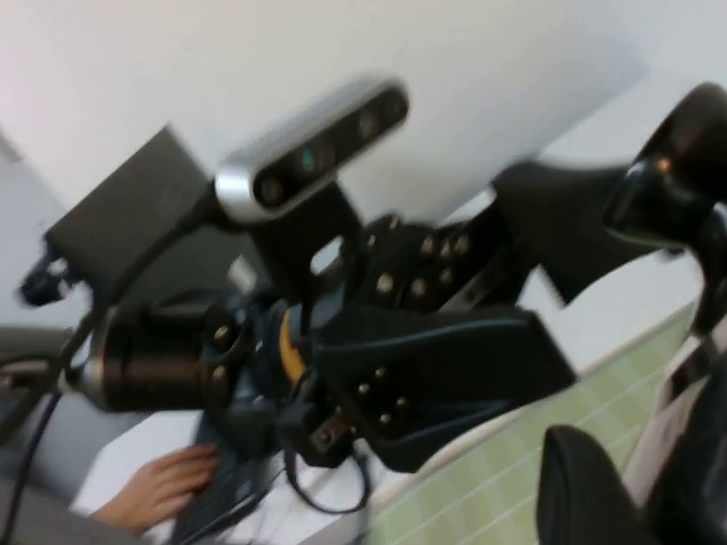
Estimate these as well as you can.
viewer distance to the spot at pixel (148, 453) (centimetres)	124.5
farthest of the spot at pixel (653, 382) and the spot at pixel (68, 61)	spot at pixel (68, 61)
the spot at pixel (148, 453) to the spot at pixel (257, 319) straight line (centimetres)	100.5
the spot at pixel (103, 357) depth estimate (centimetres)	36.0
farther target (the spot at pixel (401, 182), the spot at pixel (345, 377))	spot at pixel (401, 182)
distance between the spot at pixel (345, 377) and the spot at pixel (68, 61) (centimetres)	114.0
